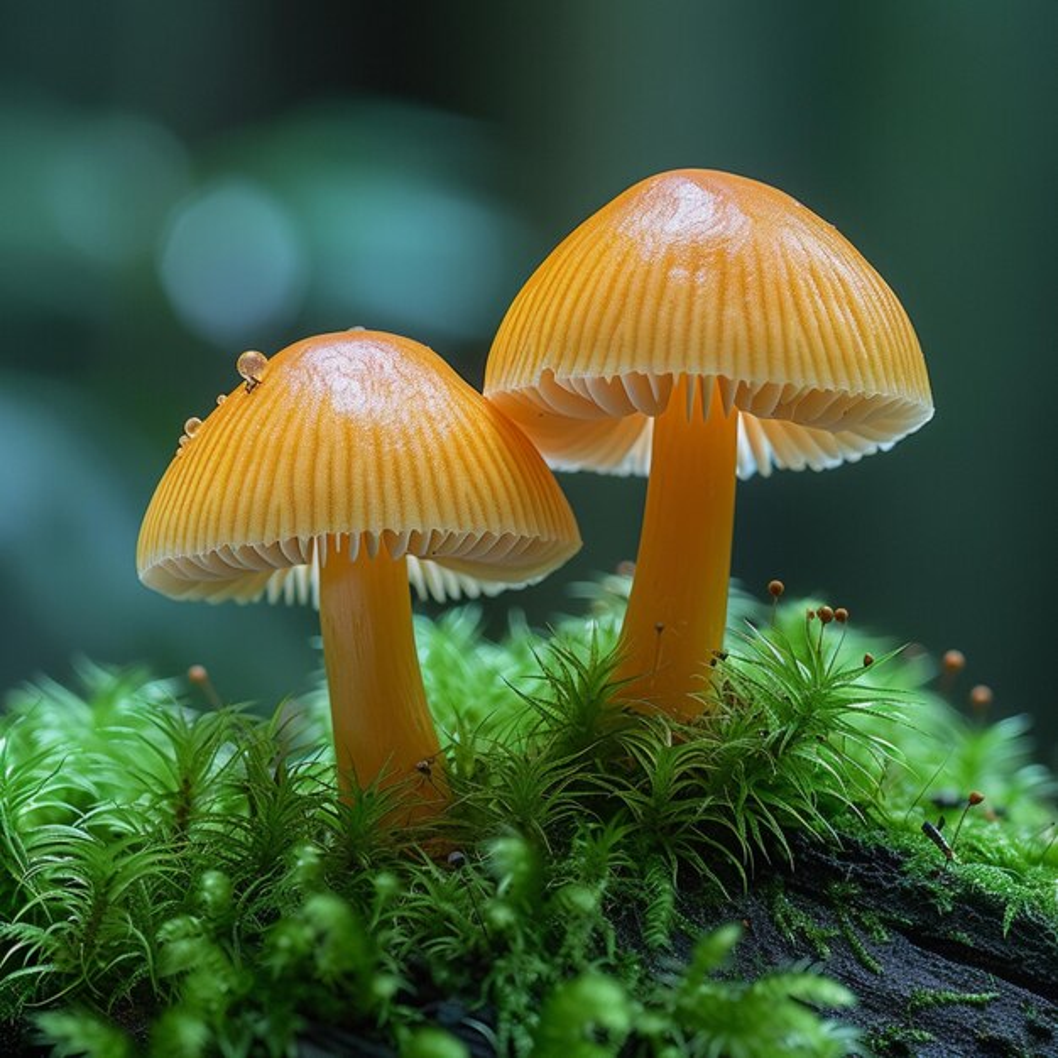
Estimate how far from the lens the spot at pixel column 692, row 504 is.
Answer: Estimated at 13.0 cm.
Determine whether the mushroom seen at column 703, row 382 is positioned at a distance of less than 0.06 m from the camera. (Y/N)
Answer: N.
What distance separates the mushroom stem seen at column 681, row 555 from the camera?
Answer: 13.0 cm or so.
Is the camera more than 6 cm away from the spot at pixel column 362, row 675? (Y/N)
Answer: Y.
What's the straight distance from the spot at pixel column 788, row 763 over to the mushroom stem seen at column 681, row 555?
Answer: Straight line: 1.8 cm.
